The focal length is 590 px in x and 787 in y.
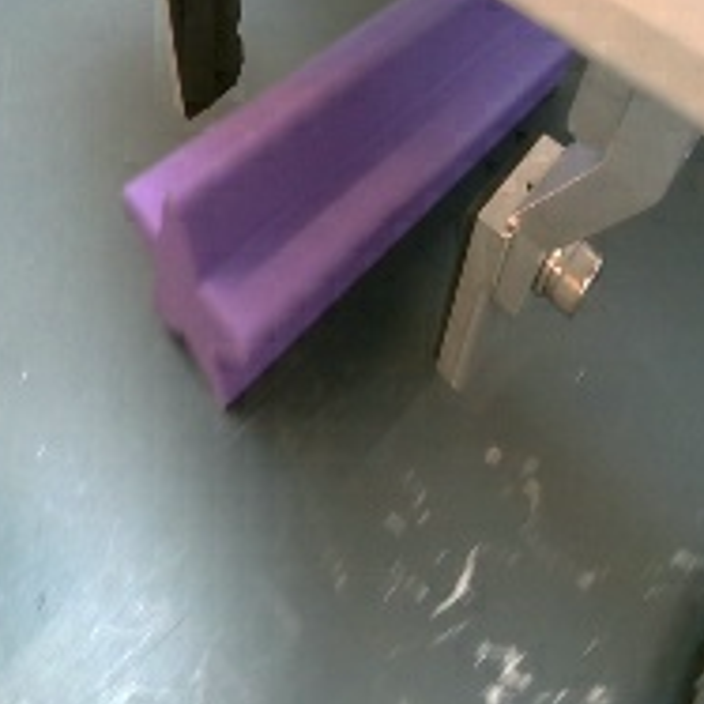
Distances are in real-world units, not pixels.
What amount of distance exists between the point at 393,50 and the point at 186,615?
0.104 m

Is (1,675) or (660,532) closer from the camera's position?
(1,675)

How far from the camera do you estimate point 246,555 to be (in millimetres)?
122

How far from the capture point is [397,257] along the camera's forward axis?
16.3 cm

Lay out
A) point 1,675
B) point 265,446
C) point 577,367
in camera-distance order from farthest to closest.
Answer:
point 577,367 → point 265,446 → point 1,675

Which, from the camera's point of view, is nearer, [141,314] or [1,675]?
[1,675]

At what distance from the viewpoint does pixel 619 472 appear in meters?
0.145

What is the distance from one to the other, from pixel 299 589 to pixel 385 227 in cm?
6.2

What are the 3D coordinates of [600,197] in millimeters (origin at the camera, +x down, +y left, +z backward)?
(-19, -39, -96)

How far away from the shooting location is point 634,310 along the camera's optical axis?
16.7cm

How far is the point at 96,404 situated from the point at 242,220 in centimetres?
4.9

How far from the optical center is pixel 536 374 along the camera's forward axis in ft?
0.503

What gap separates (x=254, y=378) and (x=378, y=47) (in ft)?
0.213

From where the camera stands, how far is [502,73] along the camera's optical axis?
15.9cm

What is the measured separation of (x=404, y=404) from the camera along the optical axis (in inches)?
5.65

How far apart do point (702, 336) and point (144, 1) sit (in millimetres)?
193

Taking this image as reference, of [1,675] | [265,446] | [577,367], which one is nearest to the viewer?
[1,675]

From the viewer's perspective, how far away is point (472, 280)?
0.123m

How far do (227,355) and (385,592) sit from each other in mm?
49

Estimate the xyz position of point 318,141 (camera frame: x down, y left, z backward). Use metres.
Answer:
(-0.035, 0.007, -0.126)

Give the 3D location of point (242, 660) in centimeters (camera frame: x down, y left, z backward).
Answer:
(4.5, 2.1, -11.4)

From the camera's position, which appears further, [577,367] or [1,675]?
[577,367]

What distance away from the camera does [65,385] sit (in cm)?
13.1
